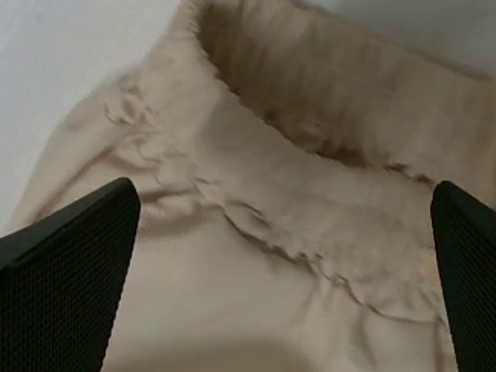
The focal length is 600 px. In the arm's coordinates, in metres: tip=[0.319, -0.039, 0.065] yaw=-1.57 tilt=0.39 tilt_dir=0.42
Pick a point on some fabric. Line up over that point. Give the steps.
Fabric: at (285, 141)
Where the gripper would land: (317, 93)
Gap right in the image: about -0.007 m
Gap up in the image: about -0.006 m
Image right, in the arm's axes = (cos(yaw), sin(yaw)) = (cos(-1.57), sin(-1.57)) = (0.001, -1.000)
Image up, in the arm's axes = (-sin(yaw), cos(yaw)) = (1.000, 0.001)
Move = gap right * image right + gap up * image up = -0.007 * (0.001, -1.000) + (-0.006) * (1.000, 0.001) = (-0.006, 0.007) m
New position = tip + move = (0.319, -0.039) + (-0.006, 0.007) = (0.313, -0.032) m
Distance to move = sqrt((-0.006)^2 + 0.007^2) = 0.009 m
Lined up to begin with (within 0.02 m)? 0.009 < 0.02, so yes
